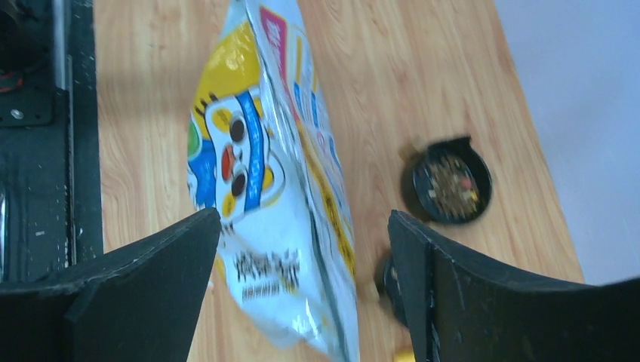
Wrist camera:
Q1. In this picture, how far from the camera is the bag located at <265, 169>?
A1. The bag located at <265, 169> is at a depth of 24.4 centimeters.

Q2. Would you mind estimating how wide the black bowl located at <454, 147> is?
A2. Side to side, the width of the black bowl located at <454, 147> is about 13.4 centimeters.

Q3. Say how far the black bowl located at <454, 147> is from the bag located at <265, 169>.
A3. The Euclidean distance from the black bowl located at <454, 147> to the bag located at <265, 169> measures 34.8 centimeters.

